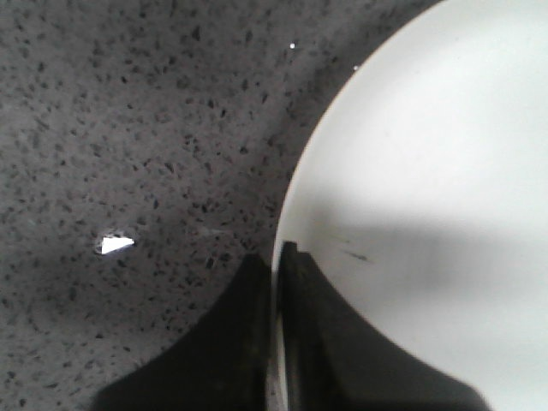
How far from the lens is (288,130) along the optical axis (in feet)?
0.44

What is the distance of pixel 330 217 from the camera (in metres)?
0.14

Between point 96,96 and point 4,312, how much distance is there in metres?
0.07

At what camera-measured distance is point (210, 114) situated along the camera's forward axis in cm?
13.1

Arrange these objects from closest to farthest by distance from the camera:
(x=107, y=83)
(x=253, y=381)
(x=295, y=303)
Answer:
(x=253, y=381), (x=295, y=303), (x=107, y=83)

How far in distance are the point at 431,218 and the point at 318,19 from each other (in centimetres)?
7.4

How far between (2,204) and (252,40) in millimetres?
91

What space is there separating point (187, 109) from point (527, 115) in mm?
111

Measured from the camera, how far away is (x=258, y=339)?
0.08m

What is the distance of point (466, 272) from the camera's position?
143 millimetres

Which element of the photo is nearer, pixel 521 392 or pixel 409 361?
pixel 409 361

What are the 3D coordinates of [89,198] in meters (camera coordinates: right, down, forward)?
(-0.057, 0.004, 0.130)

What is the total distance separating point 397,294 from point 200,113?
88 millimetres

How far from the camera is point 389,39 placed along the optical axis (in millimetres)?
130

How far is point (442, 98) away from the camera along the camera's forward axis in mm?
136

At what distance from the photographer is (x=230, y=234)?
135mm

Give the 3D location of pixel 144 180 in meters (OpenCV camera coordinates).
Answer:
(-0.041, -0.002, 0.131)

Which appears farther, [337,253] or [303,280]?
[337,253]

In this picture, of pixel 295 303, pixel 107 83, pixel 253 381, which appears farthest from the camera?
pixel 107 83

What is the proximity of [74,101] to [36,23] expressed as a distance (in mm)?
24

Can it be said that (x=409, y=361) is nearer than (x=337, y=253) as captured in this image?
Yes

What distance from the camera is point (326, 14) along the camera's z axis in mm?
131

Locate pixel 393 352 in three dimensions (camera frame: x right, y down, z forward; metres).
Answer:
(0.020, 0.028, 0.071)
